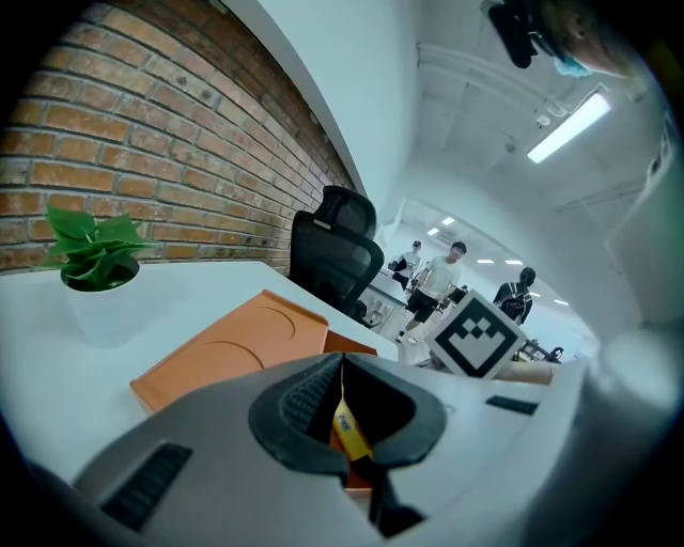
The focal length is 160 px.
At what distance from the camera does point (451,207) appear in cm? No need to be exact. I'd estimate 225 centimetres.
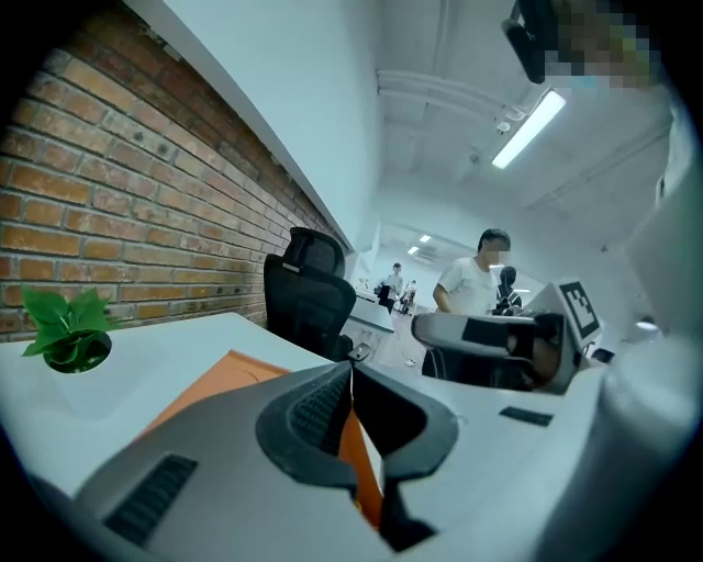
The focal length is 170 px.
At what distance from the camera does point (317,412) appear in cm? No need to be exact. I'd estimate 7 centimetres.
